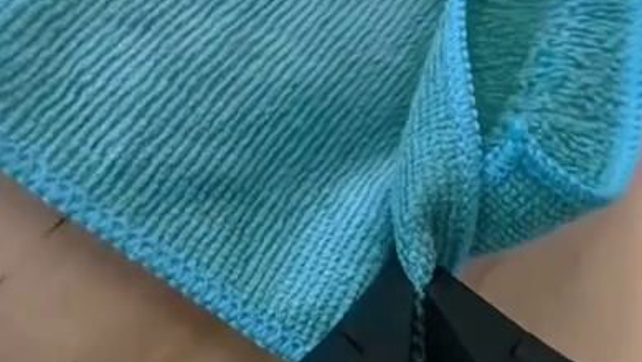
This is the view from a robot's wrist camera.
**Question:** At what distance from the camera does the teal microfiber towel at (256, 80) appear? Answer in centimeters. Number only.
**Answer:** 11.1

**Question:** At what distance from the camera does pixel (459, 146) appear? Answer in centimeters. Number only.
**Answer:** 10.0

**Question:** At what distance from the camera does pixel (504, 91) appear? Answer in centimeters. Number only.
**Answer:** 11.4

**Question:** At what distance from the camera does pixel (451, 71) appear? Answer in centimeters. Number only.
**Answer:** 10.4

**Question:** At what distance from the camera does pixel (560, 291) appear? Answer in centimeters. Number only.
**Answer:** 11.8

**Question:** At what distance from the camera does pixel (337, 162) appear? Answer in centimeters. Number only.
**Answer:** 11.5

